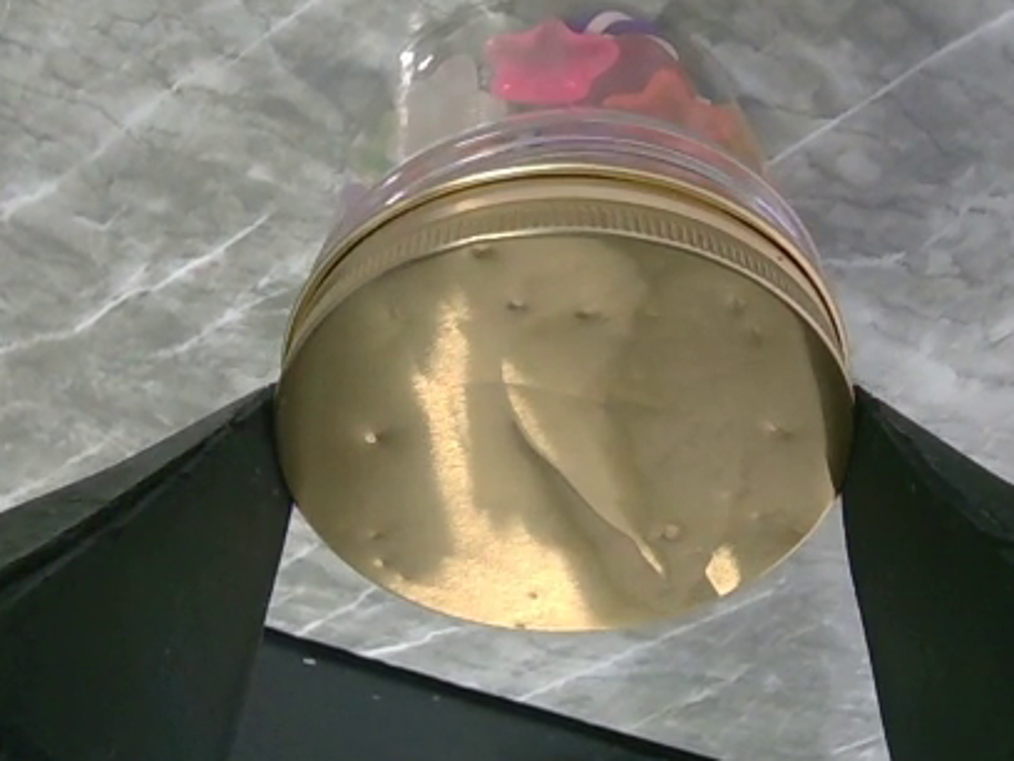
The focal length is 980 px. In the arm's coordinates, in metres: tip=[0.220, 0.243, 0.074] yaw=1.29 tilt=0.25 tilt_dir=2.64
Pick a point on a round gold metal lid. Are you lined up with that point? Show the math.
Round gold metal lid: at (567, 396)
Going straight down, the gripper lands at: (565, 414)
Offset right in the image ≈ 0.000 m
Offset up in the image ≈ 0.017 m
Image right, in the arm's axes = (cos(yaw), sin(yaw)) = (cos(1.29), sin(1.29)) = (0.277, 0.961)
Image up, in the arm's axes = (-sin(yaw), cos(yaw)) = (-0.961, 0.277)
Move = offset right · image right + offset up · image up = 0.000 · (0.277, 0.961) + 0.017 · (-0.961, 0.277) = (-0.016, 0.005) m
Goal = tip + move = (0.220, 0.243) + (-0.016, 0.005) = (0.204, 0.248) m
Distance to move = √((-0.016)² + 0.005²) = 0.017 m
Lined up (within 0.02 m)? 0.017 < 0.02, so yes
